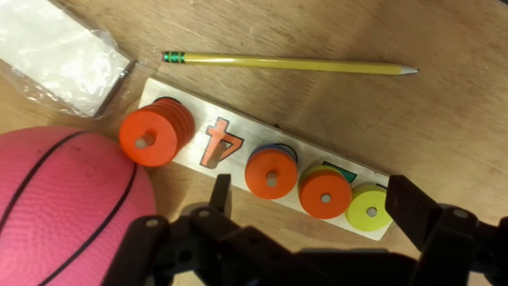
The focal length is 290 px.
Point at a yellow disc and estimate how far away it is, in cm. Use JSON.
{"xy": [363, 220], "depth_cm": 22.1}
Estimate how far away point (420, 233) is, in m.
0.129
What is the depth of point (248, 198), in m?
0.243
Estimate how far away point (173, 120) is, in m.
0.177
